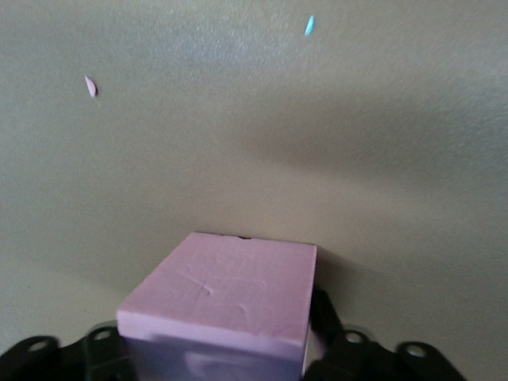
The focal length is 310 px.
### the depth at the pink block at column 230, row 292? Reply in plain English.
0.108 m from the camera.

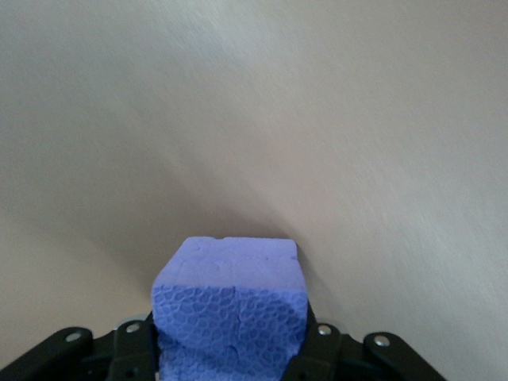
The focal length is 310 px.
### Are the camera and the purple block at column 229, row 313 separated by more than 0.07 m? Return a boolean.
true

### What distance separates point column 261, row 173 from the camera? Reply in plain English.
Looks like 0.165 m.

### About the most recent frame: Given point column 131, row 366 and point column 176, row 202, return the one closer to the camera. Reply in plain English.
Point column 131, row 366 is the nearer one.

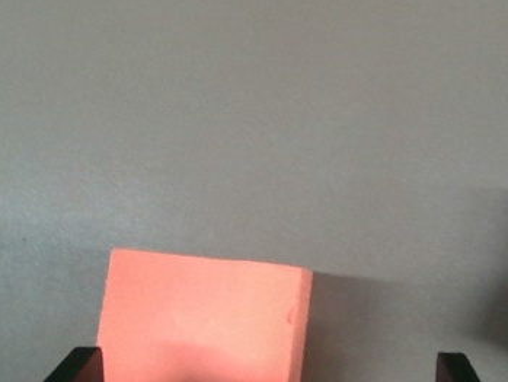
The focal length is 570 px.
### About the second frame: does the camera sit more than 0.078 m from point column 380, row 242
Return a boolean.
true

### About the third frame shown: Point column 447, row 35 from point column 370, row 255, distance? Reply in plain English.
Estimated: 0.102 m.

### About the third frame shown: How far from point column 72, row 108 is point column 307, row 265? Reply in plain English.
Just about 0.127 m.

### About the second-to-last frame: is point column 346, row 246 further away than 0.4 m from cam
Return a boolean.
false

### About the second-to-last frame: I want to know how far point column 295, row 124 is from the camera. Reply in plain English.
I'd estimate 0.160 m.

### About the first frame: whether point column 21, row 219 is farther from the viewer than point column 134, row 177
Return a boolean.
true

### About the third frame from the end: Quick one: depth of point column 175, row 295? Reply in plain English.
The depth is 0.107 m.

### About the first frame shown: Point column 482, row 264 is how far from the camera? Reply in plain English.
The depth is 0.128 m.

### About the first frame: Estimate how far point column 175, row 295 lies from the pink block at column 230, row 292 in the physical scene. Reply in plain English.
0.019 m

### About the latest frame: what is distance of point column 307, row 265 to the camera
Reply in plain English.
Depth: 0.234 m.

